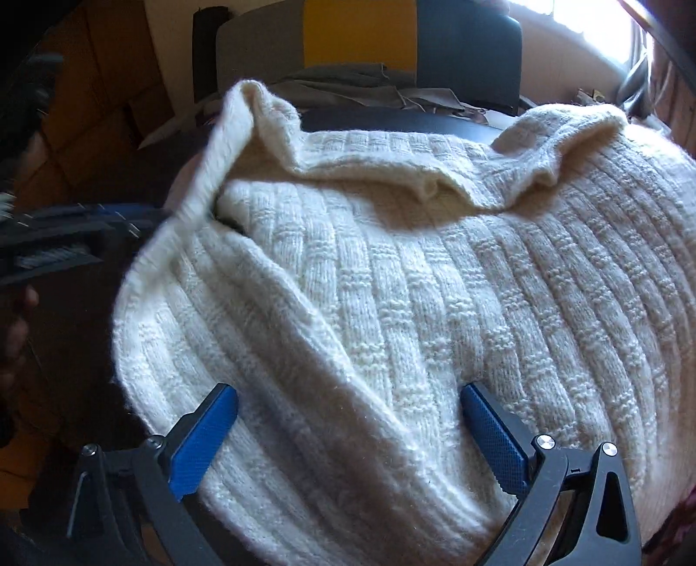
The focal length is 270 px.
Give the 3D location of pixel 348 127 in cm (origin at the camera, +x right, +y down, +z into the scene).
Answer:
(0.3, -21.9, 28.2)

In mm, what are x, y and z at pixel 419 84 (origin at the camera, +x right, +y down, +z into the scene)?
(225, -661, 584)

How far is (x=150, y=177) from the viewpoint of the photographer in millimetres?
281

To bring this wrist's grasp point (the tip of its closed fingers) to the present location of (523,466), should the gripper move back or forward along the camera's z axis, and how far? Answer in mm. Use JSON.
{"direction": "back", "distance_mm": 71}

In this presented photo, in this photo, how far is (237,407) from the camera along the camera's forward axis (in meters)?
0.11

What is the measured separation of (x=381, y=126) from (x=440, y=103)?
1.323 ft

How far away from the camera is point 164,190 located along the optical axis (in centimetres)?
24.9

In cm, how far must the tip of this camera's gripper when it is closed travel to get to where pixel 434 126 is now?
33.2

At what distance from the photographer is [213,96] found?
689mm

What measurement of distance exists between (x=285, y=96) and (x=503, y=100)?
2.224 feet

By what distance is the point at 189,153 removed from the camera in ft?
0.99

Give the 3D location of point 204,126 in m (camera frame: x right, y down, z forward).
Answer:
(-0.259, -0.324, 0.361)

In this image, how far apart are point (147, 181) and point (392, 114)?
14.29 inches

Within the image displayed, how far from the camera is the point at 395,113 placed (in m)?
0.31

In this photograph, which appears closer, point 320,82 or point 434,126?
point 434,126

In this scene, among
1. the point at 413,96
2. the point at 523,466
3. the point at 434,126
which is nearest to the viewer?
the point at 523,466

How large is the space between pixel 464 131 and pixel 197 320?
36.9 cm

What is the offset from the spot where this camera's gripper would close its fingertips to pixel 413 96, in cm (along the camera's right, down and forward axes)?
(17.3, -56.6, 38.7)

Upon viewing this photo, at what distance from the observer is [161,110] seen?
0.88m

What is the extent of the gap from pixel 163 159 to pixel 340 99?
447 mm

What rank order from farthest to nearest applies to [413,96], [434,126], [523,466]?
[413,96]
[434,126]
[523,466]

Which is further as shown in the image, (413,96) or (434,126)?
(413,96)

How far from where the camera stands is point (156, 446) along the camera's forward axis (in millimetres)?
60

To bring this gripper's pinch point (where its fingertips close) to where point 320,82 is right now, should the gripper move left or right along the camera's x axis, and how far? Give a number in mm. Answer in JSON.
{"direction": "left", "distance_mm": 74}

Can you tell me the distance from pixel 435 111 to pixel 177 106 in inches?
52.01

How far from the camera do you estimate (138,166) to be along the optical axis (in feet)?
1.06
